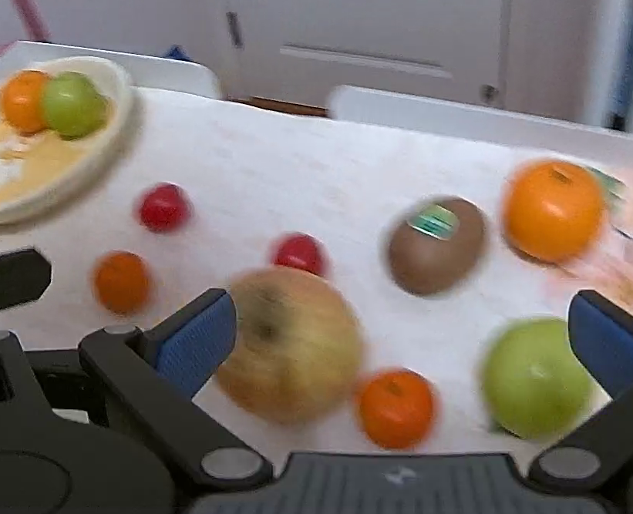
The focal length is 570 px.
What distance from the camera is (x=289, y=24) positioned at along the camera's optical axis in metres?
1.45

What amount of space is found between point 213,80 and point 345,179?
0.15 metres

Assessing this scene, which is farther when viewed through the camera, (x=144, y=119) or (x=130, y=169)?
(x=144, y=119)

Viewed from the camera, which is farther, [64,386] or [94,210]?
[94,210]

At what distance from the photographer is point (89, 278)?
0.36m

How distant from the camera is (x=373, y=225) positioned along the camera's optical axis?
1.162ft

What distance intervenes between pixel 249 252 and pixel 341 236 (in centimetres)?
5.8

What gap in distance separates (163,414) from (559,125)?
12.78 inches

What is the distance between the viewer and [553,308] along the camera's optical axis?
295 mm

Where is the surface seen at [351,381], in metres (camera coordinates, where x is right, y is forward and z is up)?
(0.015, 0.258, -0.057)

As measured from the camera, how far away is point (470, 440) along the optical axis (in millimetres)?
258

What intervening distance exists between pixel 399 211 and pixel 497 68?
1082 mm

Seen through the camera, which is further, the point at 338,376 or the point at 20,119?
the point at 20,119

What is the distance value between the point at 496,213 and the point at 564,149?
0.207ft

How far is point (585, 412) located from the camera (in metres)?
0.23

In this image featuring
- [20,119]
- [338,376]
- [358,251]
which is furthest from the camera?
[20,119]

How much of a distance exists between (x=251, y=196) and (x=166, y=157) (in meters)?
0.09

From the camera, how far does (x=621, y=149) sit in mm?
319

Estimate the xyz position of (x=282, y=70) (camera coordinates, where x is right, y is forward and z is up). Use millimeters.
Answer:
(-105, 1593, 532)

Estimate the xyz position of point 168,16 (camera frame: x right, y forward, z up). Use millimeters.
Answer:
(-403, 1374, 608)

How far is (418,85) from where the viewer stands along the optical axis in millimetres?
1429

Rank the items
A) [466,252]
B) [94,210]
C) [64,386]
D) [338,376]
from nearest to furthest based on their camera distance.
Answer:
[64,386] < [338,376] < [466,252] < [94,210]

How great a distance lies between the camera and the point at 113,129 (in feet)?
1.34
